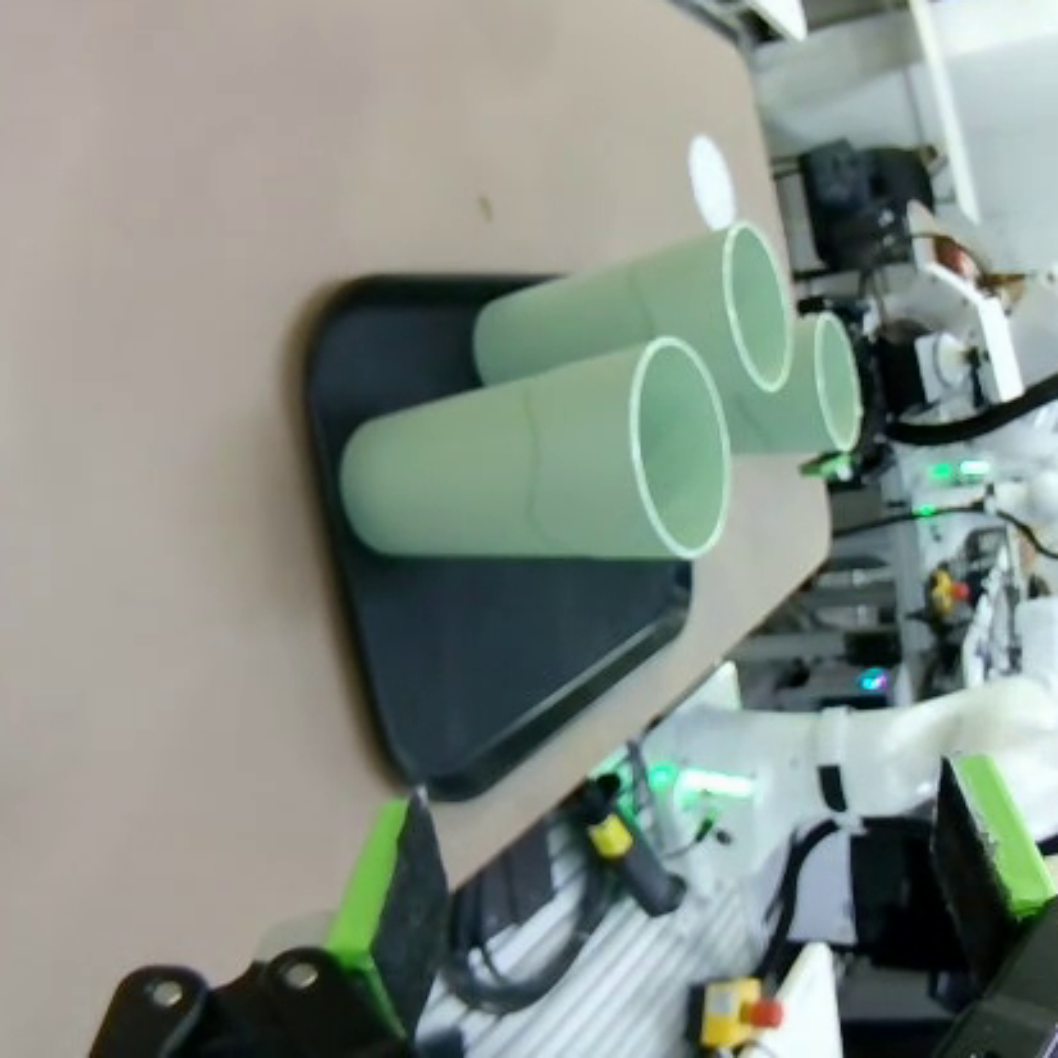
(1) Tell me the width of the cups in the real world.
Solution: About 7.3 cm, judging by the image.
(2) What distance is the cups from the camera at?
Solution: The depth is 34.8 cm.
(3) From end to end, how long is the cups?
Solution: I'd say 17.3 cm.
